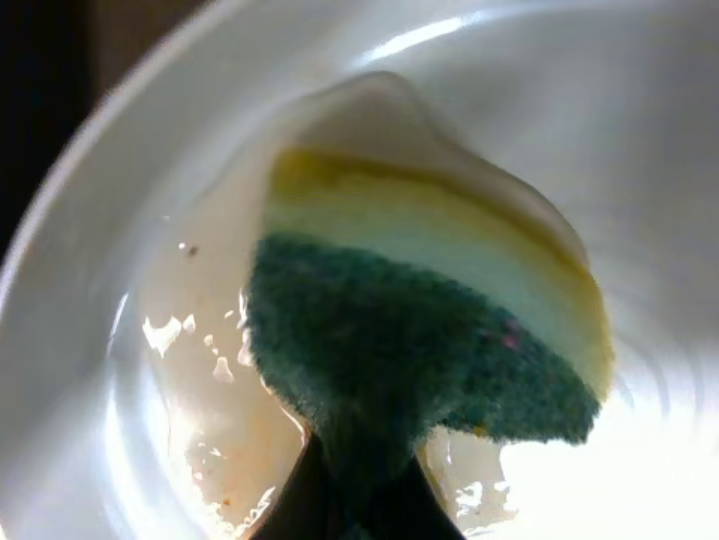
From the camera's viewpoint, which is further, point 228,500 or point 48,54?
point 228,500

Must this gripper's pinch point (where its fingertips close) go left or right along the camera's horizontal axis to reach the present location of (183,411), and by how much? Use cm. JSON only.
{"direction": "left", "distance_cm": 3.3}

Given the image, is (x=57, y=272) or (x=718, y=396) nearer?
(x=57, y=272)

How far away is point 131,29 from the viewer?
0.067 m

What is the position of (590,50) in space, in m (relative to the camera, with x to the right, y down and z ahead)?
(0.033, -0.032, 0.069)

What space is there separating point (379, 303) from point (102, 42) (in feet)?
0.179

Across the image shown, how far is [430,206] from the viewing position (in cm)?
7.4

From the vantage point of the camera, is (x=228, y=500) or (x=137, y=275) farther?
(x=228, y=500)

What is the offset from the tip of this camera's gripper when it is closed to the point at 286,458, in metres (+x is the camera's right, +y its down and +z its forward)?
(-0.014, 0.004, 0.001)

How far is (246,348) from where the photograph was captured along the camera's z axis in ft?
0.278

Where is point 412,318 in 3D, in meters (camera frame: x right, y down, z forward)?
(0.008, 0.008, 0.075)

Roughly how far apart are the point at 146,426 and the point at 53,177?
0.049 metres

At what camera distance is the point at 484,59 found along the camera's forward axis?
0.070 metres

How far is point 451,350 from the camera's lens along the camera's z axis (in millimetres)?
76

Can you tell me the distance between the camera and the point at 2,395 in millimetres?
84

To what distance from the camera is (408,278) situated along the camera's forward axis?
7.4 cm

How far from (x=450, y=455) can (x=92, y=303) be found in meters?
0.074

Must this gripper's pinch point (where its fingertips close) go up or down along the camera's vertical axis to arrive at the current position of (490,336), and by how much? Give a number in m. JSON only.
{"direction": "up", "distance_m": 0.023}

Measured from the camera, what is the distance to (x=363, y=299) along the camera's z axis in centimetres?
7.4

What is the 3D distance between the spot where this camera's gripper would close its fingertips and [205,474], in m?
0.033

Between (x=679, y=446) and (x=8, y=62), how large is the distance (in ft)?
0.463

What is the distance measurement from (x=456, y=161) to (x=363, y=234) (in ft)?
0.061

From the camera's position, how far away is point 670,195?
0.079 m

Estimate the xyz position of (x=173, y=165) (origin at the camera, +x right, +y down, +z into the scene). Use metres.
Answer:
(-0.028, -0.016, 0.073)
